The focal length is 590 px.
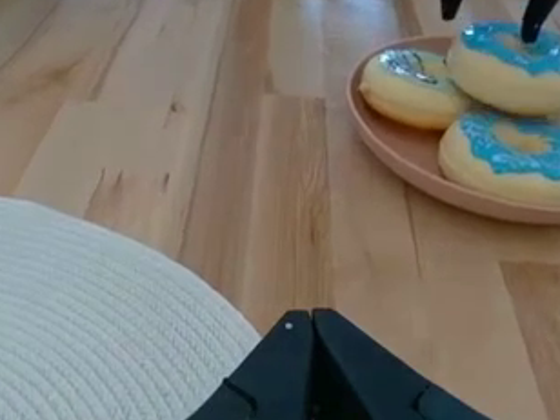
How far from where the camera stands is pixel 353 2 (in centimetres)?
55.0

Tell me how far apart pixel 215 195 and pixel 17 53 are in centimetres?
21.7

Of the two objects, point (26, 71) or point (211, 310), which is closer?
point (211, 310)

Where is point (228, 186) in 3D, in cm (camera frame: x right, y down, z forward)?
(-3.0, -1.3, 33.7)

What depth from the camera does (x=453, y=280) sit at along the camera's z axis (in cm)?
29.6

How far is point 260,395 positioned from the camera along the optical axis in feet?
0.230

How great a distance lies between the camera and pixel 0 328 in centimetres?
24.6

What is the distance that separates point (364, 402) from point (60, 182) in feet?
0.957

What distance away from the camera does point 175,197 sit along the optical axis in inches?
12.83

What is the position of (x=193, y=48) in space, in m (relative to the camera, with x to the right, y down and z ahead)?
(-0.067, -0.125, 0.460)

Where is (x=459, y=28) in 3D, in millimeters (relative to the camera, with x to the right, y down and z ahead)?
(154, -156, 519)

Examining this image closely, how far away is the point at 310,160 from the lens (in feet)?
1.190

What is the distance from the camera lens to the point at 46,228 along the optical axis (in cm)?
29.4

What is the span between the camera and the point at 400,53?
0.393 metres

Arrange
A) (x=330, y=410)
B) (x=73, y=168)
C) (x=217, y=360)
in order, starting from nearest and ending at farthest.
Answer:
(x=330, y=410)
(x=217, y=360)
(x=73, y=168)

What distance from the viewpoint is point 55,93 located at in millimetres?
396

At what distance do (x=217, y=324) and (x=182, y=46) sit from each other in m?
0.274

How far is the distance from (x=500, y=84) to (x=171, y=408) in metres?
0.242

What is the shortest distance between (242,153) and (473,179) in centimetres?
13.5

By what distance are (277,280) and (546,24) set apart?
39.5 centimetres

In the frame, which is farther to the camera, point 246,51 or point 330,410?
point 246,51

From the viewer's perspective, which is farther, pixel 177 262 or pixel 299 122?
pixel 299 122

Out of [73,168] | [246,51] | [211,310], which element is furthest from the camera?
[246,51]
